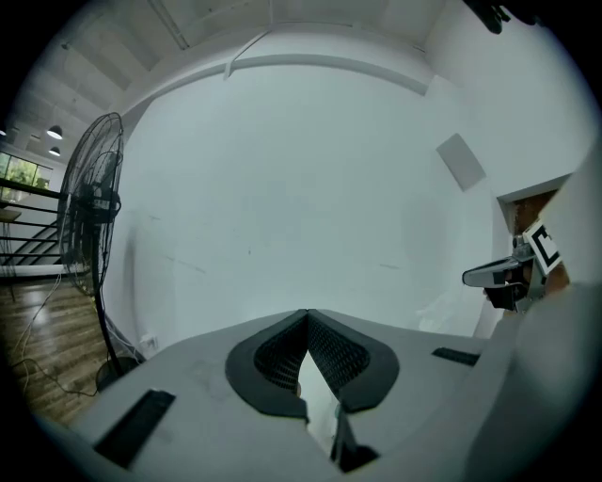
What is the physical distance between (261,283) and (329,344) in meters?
0.407

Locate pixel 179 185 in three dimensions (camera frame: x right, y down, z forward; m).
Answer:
(-0.547, -0.244, 0.484)

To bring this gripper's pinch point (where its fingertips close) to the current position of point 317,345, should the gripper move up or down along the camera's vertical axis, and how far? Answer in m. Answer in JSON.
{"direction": "down", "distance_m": 0.020}

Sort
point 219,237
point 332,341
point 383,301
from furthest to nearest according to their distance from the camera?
1. point 219,237
2. point 383,301
3. point 332,341

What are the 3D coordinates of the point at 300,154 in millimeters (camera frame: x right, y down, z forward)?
(-11, -310, 463)

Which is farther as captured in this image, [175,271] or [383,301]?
[175,271]

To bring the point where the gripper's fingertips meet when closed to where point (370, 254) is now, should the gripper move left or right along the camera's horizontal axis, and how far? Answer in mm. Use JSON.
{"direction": "right", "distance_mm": 206}

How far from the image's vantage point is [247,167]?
470 mm

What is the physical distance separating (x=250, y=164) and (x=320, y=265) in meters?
0.440

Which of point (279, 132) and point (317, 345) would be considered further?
point (279, 132)

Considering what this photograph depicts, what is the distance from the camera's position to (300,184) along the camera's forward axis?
45.7cm

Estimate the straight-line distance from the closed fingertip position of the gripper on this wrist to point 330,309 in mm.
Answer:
368

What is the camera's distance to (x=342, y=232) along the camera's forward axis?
0.443 m

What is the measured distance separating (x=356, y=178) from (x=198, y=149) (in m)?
0.690

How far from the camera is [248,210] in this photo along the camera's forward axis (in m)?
0.461

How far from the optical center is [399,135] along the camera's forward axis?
452 millimetres

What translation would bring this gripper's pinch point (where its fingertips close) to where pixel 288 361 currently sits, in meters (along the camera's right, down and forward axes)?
(-0.018, 0.026, -0.032)

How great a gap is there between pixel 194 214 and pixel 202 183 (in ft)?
0.426

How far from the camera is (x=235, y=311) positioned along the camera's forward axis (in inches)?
17.41

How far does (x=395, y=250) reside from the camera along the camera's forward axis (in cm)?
43.1

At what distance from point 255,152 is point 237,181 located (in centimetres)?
12.9

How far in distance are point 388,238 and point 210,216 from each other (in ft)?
2.085

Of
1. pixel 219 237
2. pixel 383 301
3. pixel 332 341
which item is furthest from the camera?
pixel 219 237

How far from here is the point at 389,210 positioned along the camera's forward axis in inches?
17.28

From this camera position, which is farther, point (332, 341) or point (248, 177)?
point (248, 177)

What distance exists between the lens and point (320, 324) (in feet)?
0.289

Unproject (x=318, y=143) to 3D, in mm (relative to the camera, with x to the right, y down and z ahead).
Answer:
(54, -361, 463)
